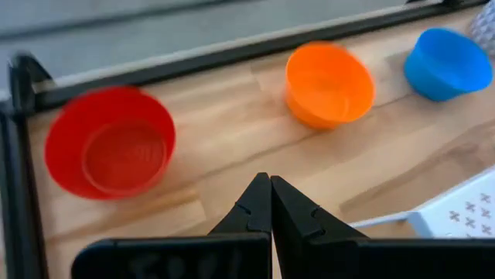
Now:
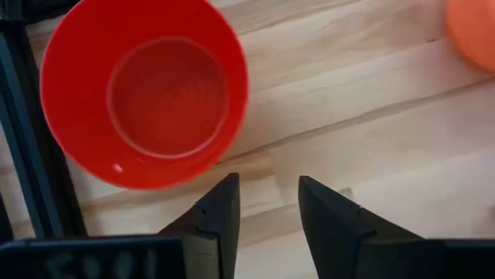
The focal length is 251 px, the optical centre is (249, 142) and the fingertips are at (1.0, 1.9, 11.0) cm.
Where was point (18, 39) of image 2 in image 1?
[22, 126]
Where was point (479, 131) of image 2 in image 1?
[320, 160]
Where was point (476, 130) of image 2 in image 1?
[318, 160]
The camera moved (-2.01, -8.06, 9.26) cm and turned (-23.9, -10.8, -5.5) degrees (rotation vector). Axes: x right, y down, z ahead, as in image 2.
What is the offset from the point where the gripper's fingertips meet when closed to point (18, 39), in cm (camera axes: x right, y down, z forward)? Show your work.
Match in image 1: (22, 126)
Lens distortion: small
Without the rotation = (22, 126) rotated by (23.9, 10.8, 5.5) degrees = (81, 1)
Shift in x = 81 − 18 = 63 px
Pixels from centre = 81 − 249 = -168 px
Depth = (focal length × move right − pixels from centre × move ahead) ÷ shift = (251 × (-2.01) − (-168) × 9.26) ÷ 63 = (-504.51 − (-1555.68)) ÷ 63 = 1051.17 ÷ 63 = 16.7 cm
Right of the camera ≈ -15.6 cm
Down from the camera ≈ -6.9 cm
Offset = (right, down, depth) − fingertips = (-15.6, -6.9, 16.7) − (1.0, 1.9, 11.0) = (-16.6, -8.8, 5.7) cm
Is that point where the fingertips would close? no
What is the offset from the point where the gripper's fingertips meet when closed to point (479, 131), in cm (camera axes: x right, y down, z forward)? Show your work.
Match in image 1: (320, 160)
Lens distortion: small
Without the rotation = (320, 160) rotated by (23.9, 10.8, 5.5) degrees = (384, 59)
Shift in x = 384 − 479 = -95 px
Pixels from centre = 384 − 249 = 135 px
Depth = (focal length × move right − pixels from centre × move ahead) ÷ shift = (251 × (-2.01) − 135 × 9.26) ÷ (-95) = (-504.51 − 1250.1) ÷ (-95) = -1754.61 ÷ (-95) = 18.5 cm
Right of the camera ≈ 17.2 cm
Down from the camera ≈ -0.8 cm
Offset = (right, down, depth) − fingertips = (17.2, -0.8, 18.5) − (1.0, 1.9, 11.0) = (16.2, -2.7, 7.5) cm
Is that point where the fingertips would close? no
